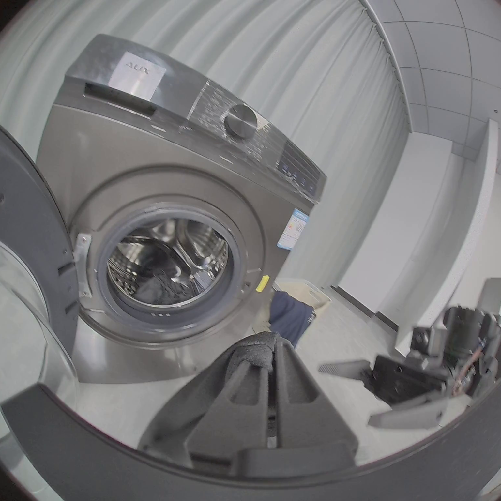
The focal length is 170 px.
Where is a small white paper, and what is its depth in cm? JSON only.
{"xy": [297, 221], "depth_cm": 45.3}
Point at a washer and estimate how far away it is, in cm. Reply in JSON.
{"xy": [184, 199], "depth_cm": 27.6}
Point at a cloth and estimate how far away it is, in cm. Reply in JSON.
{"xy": [291, 315], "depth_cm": 72.7}
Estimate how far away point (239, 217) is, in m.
0.358
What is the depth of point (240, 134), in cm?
24.3
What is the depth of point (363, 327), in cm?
166.7
